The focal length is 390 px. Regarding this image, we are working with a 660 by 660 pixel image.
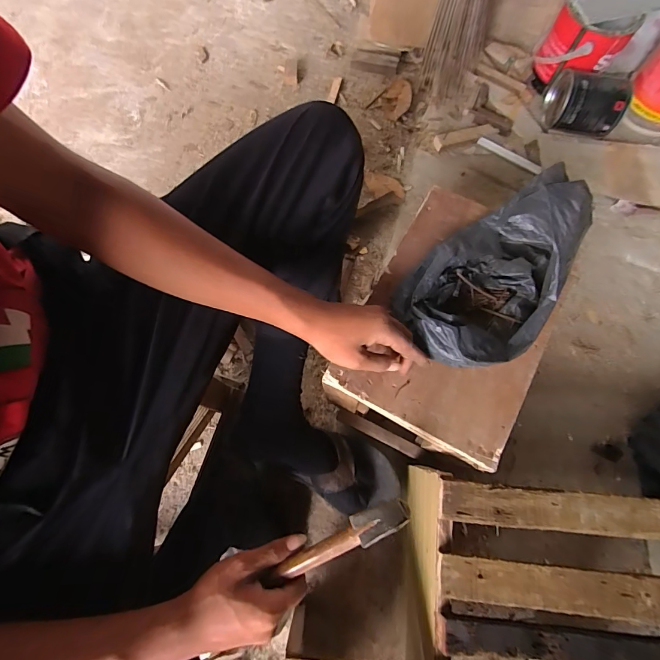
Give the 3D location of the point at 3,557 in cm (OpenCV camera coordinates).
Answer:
(-26.4, 18.5, 31.3)

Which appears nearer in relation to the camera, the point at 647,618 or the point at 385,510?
the point at 385,510

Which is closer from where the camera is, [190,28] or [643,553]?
[643,553]

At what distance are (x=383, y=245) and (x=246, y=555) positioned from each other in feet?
1.96

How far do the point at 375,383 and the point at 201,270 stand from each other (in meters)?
0.24

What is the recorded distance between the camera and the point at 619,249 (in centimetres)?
77.3

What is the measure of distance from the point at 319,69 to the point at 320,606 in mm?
1116

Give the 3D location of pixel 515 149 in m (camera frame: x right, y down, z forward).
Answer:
(0.402, -0.392, 0.838)

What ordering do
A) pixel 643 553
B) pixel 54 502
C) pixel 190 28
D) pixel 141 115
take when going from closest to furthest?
pixel 54 502, pixel 643 553, pixel 141 115, pixel 190 28

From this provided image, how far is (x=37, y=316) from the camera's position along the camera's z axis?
326 millimetres

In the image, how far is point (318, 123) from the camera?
448 mm

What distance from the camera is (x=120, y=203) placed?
319 mm

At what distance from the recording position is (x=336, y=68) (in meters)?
0.94

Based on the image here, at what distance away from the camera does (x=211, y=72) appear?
928 mm

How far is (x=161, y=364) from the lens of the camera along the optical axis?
0.40 metres

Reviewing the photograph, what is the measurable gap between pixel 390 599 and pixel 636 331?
64.5 centimetres

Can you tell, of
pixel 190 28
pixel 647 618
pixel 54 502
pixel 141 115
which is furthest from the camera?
pixel 190 28

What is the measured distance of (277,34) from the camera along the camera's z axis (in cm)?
96.6

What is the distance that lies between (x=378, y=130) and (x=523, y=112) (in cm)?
32.6

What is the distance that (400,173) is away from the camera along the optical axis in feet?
2.76

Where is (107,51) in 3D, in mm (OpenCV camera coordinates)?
(-532, -665, 923)

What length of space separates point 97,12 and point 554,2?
1.08 metres

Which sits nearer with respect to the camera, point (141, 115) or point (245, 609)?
point (245, 609)
